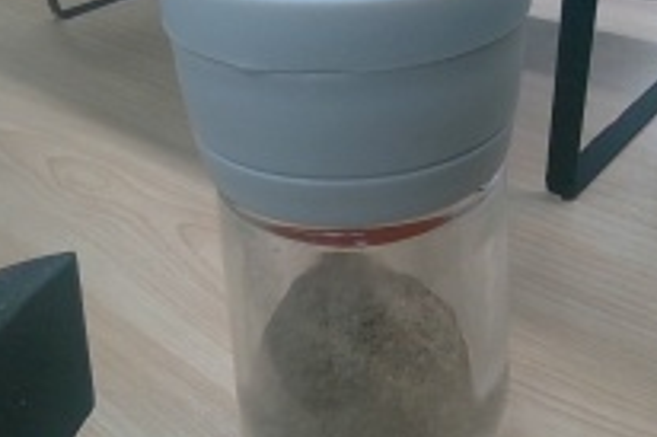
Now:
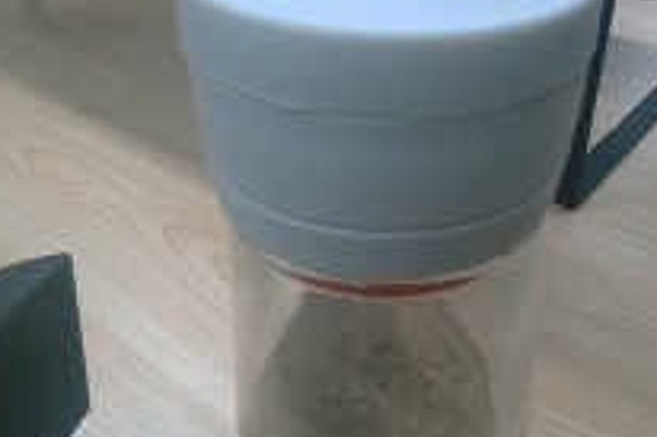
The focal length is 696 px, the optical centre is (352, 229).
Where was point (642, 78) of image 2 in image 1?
[643, 73]
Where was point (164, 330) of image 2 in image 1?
[178, 318]
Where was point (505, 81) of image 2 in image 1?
[437, 38]
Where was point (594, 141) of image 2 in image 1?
[592, 133]
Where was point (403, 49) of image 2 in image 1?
[344, 11]
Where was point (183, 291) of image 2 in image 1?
[196, 283]
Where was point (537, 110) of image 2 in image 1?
[472, 65]
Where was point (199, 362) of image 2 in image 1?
[210, 346]
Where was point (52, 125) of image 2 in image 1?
[75, 137]
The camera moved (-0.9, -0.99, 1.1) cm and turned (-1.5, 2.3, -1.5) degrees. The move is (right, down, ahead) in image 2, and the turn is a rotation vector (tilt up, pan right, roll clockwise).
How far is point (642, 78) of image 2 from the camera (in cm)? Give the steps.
Same point in image 1: (643, 73)
Lens distortion: small
With the camera's turn undone = (643, 73) rotated by (1.5, -2.3, 1.5) degrees = (616, 64)
Parallax in x = 616 - 642 = -26 px
Pixels from centre = 616 - 352 = 264 px
Depth = (focal length × move right - pixels from centre × move ahead) / parallax = (696 × (-0.9) - 264 × 1.1) / (-26) = (-626.4 - 290.4) / (-26) = -916.8 / (-26) = 35.3 cm
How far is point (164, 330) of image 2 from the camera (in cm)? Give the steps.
Same point in image 1: (178, 318)
Lens distortion: small
With the camera's turn undone = (178, 318) rotated by (1.5, -2.3, 1.5) degrees = (146, 295)
Parallax in y = 295 - 330 = -35 px
Pixels from centre = 295 - 229 = 66 px
Depth = (focal length × move down - pixels from centre × move ahead) / parallax = (696 × (-0.99) - 66 × 1.1) / (-35) = (-689.04 - 72.6) / (-35) = -761.64 / (-35) = 21.8 cm
